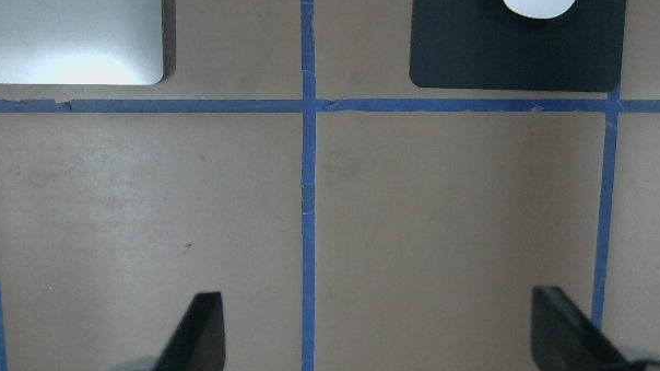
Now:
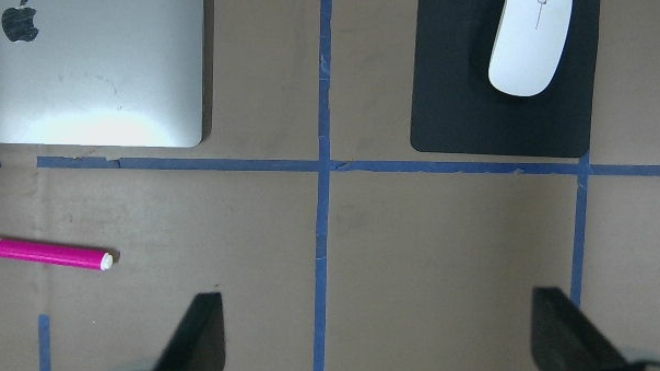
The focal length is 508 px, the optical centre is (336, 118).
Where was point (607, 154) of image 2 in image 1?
[640, 88]
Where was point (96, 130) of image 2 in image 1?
[40, 67]
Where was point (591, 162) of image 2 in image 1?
[622, 97]
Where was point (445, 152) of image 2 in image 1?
[450, 88]
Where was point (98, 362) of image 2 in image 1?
[58, 333]
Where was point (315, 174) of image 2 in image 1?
[299, 115]
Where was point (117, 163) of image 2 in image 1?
[68, 106]
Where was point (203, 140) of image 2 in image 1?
[166, 77]
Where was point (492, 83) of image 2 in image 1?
[506, 3]
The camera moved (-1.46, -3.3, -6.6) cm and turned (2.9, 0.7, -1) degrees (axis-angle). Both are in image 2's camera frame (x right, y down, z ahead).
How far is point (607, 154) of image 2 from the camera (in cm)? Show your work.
Match in image 1: (640, 88)
Lens distortion: small
Corrected for the turn = (640, 88) rotated by (-2.9, -0.7, 1) degrees = (631, 119)
Disparity in y = 119 - 154 = -35 px
Pixels from centre = 119 - 118 = 1 px
Depth = (focal length × move down - pixels from centre × move ahead) / disparity = (508 × (-3.3) - 1 × (-6.6)) / (-35) = (-1676.4 - (-6.6)) / (-35) = -1669.8 / (-35) = 47.7 cm
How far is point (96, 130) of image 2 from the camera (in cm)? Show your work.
Match in image 1: (40, 67)
Lens distortion: small
Corrected for the turn = (40, 67) rotated by (-2.9, -0.7, 1) degrees = (34, 87)
Disparity in x = 34 - 96 = -62 px
Pixels from centre = 34 - 336 = -302 px
Depth = (focal length × move right - pixels from centre × move ahead) / disparity = (508 × (-1.46) - (-302) × (-6.6)) / (-62) = (-741.68 - 1993.2) / (-62) = -2734.88 / (-62) = 44.1 cm
